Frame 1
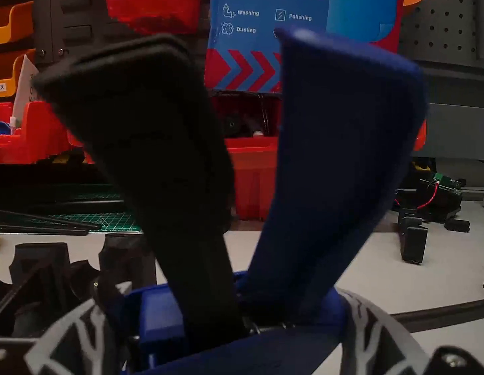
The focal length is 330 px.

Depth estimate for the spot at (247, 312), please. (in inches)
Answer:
4in.
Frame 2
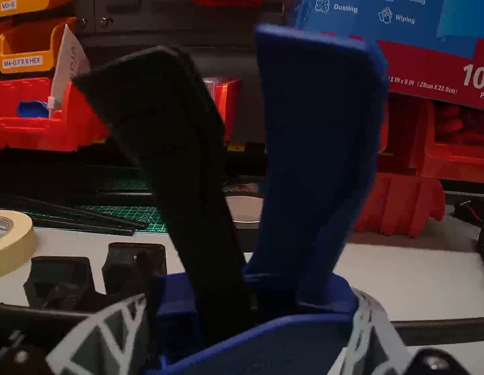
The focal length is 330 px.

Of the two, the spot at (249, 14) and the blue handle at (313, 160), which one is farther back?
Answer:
The spot at (249, 14).
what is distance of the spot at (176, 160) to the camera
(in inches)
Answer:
4in.
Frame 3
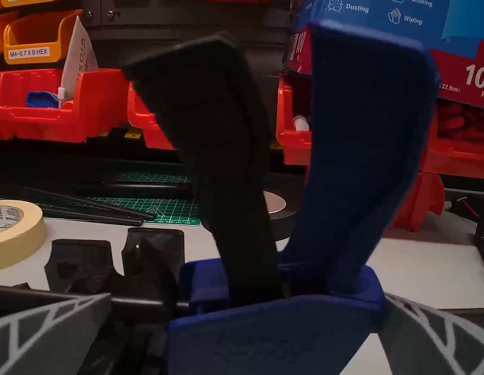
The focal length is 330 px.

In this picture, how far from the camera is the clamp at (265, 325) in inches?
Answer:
4in.
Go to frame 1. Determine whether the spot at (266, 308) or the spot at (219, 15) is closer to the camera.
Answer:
The spot at (266, 308).
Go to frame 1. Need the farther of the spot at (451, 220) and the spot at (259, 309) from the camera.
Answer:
The spot at (451, 220).
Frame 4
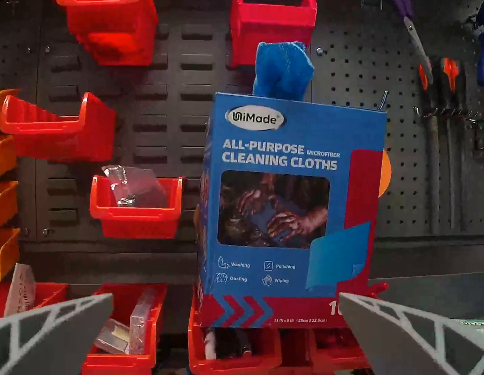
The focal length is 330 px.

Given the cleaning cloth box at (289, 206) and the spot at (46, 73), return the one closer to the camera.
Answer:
The cleaning cloth box at (289, 206).
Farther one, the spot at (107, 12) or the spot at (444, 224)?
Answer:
The spot at (444, 224).
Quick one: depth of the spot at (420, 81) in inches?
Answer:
23in.
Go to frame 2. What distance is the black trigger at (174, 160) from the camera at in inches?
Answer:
4in.
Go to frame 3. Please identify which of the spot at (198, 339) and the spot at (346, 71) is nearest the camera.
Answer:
The spot at (346, 71).
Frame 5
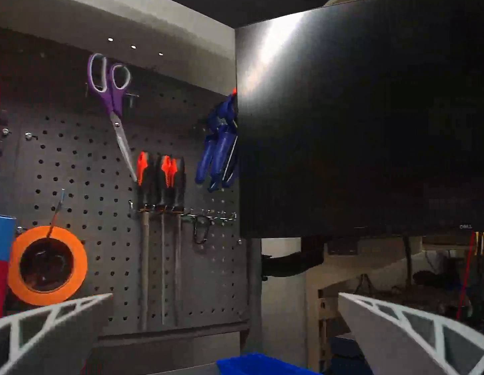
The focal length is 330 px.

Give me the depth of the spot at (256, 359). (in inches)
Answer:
24in.
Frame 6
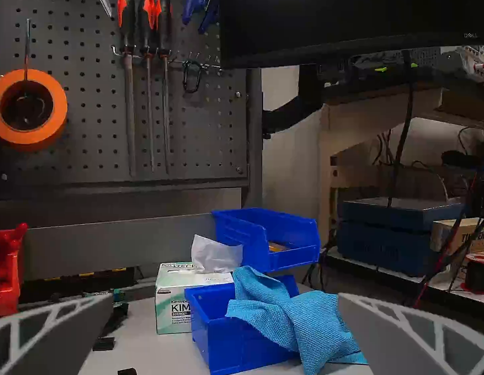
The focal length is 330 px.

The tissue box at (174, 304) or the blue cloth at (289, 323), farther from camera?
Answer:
The tissue box.
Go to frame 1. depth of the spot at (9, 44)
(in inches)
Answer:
19in.
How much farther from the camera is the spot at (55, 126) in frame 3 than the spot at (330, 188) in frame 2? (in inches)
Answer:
9in.
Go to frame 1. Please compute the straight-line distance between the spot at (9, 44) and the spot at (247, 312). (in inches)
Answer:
23in.
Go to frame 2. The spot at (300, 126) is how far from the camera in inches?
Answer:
3in.
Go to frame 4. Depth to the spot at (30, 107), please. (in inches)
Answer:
16in.
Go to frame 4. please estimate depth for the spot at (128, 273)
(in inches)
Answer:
21in.
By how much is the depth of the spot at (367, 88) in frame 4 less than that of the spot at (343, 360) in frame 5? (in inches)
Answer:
8in.
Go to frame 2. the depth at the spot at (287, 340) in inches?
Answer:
4in.
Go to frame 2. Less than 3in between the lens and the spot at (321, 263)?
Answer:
No.
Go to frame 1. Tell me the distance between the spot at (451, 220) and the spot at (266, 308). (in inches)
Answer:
16in.
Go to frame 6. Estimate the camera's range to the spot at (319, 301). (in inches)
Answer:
15in.
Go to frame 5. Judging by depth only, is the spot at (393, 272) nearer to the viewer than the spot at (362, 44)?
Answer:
No.
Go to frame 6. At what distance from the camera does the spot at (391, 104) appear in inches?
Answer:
29in.
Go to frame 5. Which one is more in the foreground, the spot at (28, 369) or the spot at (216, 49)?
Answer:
The spot at (28, 369).
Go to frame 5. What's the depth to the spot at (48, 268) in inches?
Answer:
17in.
